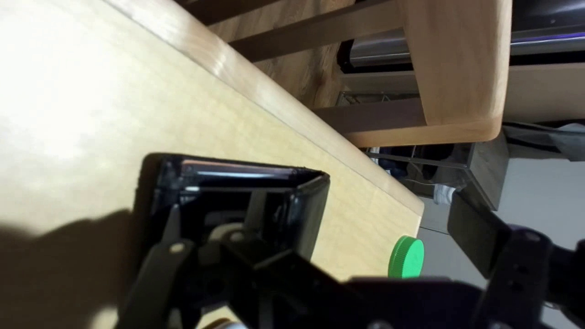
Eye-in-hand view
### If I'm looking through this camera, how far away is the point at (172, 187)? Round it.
Roughly 16 centimeters.

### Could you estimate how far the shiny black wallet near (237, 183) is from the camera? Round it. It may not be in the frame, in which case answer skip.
Roughly 18 centimeters.

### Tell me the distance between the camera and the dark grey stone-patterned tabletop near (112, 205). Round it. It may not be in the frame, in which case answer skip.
skip

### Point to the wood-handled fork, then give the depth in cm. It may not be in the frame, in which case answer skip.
skip

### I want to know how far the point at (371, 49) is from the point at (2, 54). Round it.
Roughly 141 centimeters.

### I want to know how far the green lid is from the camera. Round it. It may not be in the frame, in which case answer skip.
Roughly 38 centimeters.

